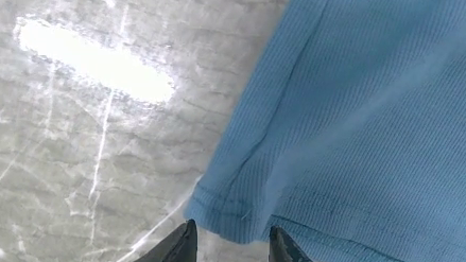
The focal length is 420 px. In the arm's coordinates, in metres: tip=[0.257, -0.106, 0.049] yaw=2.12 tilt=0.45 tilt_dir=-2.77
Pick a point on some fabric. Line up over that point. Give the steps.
Fabric: at (410, 128)
Going straight down, the gripper lands at: (229, 189)
Offset right in the picture ≈ 0.078 m
Offset up in the picture ≈ 0.026 m
Picture right, in the arm's axes = (cos(yaw), sin(yaw)) = (cos(2.12), sin(2.12)) = (-0.522, 0.853)
Picture up, in the arm's axes = (-sin(yaw), cos(yaw)) = (-0.853, -0.522)
Move = offset right × picture right + offset up × picture up = 0.078 × (-0.522, 0.853) + 0.026 × (-0.853, -0.522) = (-0.063, 0.053) m
Goal = tip + move = (0.257, -0.106) + (-0.063, 0.053) = (0.194, -0.053) m
Length of the move = √((-0.063)² + 0.053²) = 0.082 m
Lined up before the move (within 0.02 m)? 0.082 ≥ 0.02, so no
